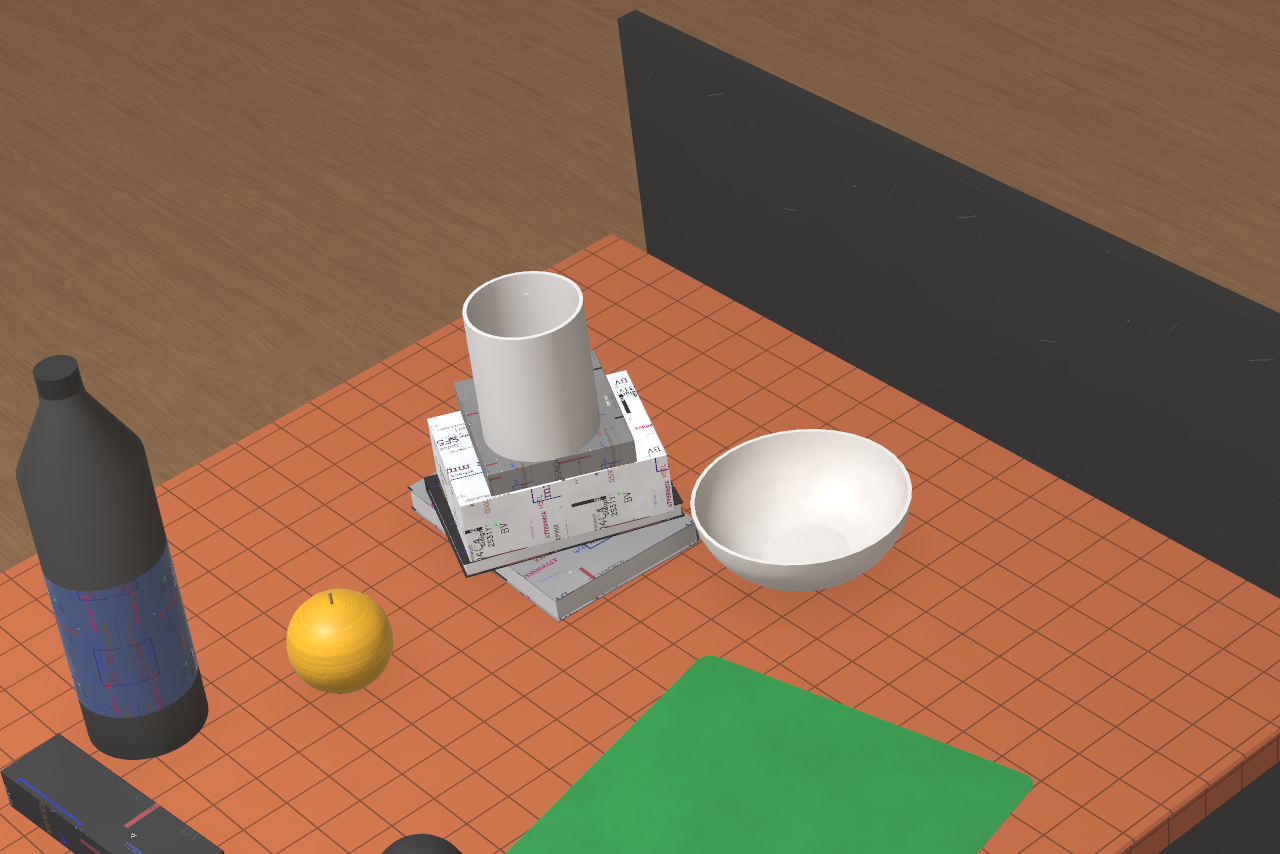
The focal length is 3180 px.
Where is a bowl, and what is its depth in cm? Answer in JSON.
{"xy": [802, 508], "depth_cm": 239.6}
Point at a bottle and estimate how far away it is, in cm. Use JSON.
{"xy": [108, 571], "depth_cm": 215.9}
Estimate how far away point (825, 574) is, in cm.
227.3
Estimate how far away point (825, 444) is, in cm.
239.3
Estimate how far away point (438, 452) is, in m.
2.381
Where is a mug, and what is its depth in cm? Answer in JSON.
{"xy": [532, 365], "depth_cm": 226.1}
